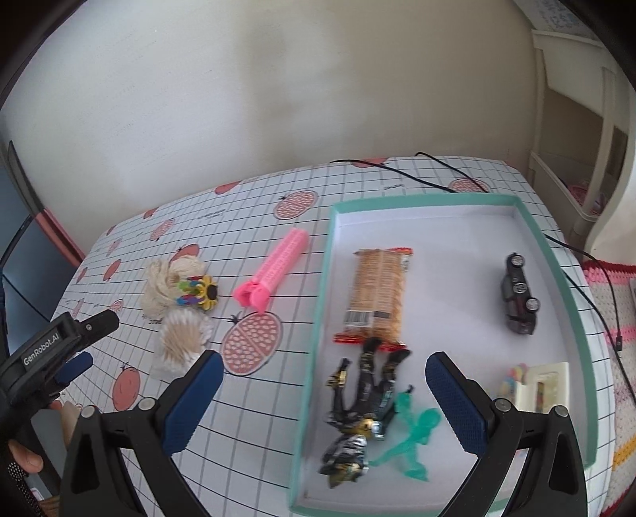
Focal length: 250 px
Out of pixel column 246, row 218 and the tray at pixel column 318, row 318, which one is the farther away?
pixel column 246, row 218
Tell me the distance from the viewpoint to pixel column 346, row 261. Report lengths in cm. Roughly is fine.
25
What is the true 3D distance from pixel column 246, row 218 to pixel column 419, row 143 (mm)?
358
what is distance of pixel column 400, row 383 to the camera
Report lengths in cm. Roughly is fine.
17
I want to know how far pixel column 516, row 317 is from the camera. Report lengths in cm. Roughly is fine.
14
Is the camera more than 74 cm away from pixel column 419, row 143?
No
